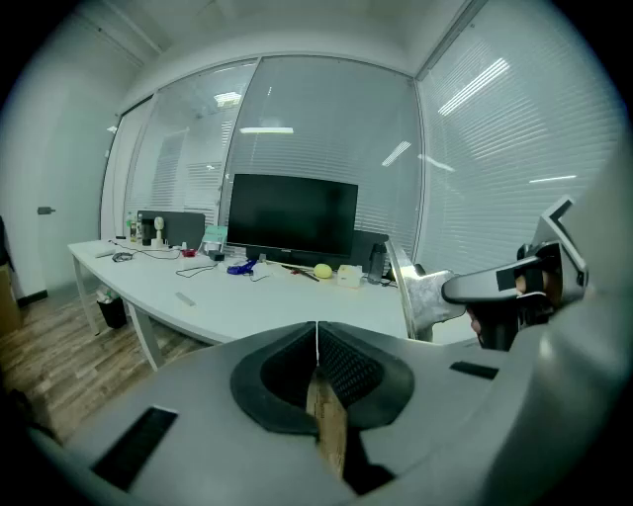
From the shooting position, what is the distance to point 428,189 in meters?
0.78

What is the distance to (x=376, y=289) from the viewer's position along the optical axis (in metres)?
0.64

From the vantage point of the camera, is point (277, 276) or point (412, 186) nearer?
point (277, 276)

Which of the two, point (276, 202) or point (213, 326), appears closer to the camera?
point (213, 326)

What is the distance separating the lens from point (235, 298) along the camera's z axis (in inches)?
16.00

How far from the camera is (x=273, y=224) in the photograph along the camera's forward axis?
0.67m

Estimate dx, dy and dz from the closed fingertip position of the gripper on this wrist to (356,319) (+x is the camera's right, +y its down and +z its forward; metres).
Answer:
(0.104, 0.137, 0.278)

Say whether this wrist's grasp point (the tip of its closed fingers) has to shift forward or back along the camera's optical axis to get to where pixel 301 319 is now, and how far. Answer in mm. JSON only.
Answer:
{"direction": "forward", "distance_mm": 255}

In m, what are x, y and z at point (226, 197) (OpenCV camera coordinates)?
(-0.543, -0.332, 0.799)

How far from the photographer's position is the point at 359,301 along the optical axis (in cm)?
50.1

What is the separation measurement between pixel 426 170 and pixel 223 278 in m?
1.28

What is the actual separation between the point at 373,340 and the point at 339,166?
90.9 centimetres

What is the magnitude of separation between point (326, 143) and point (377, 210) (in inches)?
19.59

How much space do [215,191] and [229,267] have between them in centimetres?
55.5

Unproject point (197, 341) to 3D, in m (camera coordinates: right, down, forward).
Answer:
(-0.262, 0.198, 0.247)

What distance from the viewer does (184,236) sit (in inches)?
30.85

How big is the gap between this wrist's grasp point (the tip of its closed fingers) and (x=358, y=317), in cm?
34.1

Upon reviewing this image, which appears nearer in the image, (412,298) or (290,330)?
(290,330)

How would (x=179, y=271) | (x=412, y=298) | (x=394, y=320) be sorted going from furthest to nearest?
(x=179, y=271) > (x=394, y=320) > (x=412, y=298)

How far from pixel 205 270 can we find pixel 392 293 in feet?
2.71

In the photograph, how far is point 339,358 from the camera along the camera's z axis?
7.9 centimetres

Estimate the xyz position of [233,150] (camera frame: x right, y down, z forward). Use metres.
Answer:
(-0.518, -0.636, 0.762)

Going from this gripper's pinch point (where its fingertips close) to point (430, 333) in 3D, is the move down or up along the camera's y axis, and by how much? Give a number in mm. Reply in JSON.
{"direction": "down", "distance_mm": 41}

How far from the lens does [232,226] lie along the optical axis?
661mm

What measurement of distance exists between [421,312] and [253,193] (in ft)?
2.43

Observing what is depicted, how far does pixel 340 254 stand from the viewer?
0.70 meters

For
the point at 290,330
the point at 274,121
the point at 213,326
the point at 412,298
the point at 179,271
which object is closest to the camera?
the point at 290,330
